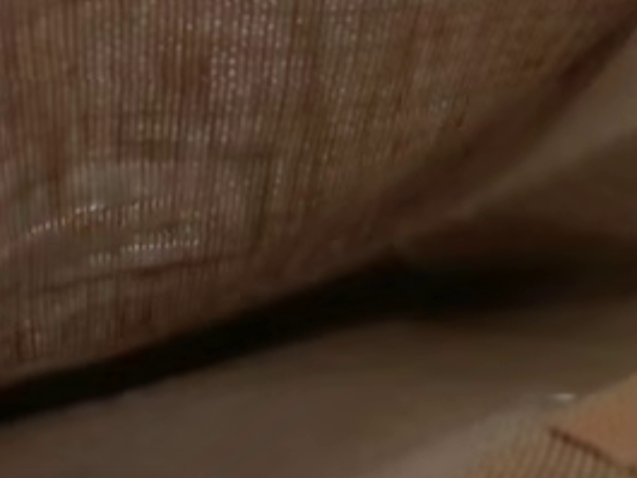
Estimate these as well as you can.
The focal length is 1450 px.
Estimate the true distance between the surface at (116, 70) and the surface at (349, 30). Tell me briefly. Estimated: 0.063m.
Looking at this photo, what's the depth of the surface at (179, 335)? Tell me briefly. Around 0.497m.
Can you tell how far the surface at (121, 188) is from the camera? Answer in a sentence. The depth is 0.434m.
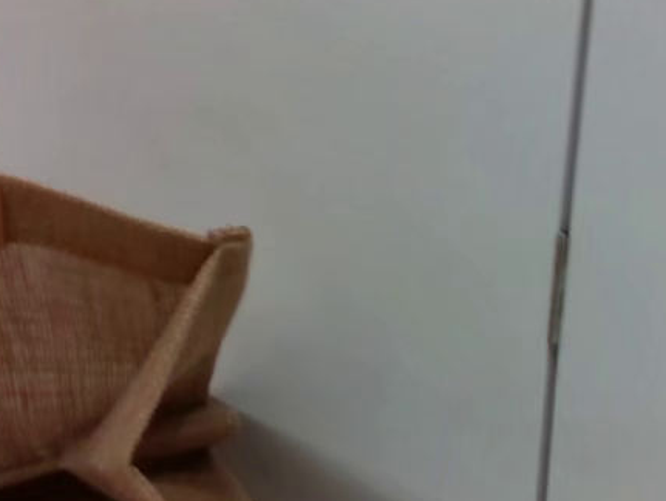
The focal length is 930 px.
Estimate the true distance between the surface at (600, 112) and the surface at (597, 453). Tell me briefly. Estimated: 0.129m.
Looking at this photo, what's the depth of the surface at (138, 98)? Tell me briefly. Around 0.505m.
Can you tell how far the surface at (597, 453) is from the camera? Answer in a sentence. The depth is 0.358m.
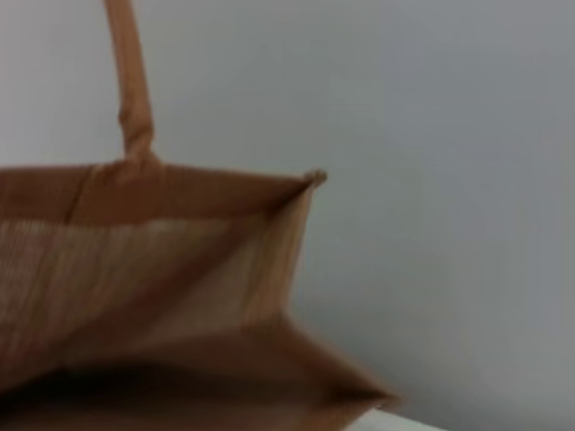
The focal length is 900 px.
Estimate the true distance between the surface at (382, 297) and the surface at (260, 37). Tell me briefly. Estimated: 0.178m.
Looking at this photo, what's the depth of the surface at (403, 427)? Tell me briefly. Around 0.490m.
Can you tell how far the surface at (260, 37) is from the camera? Answer in a sentence. The depth is 0.564m.
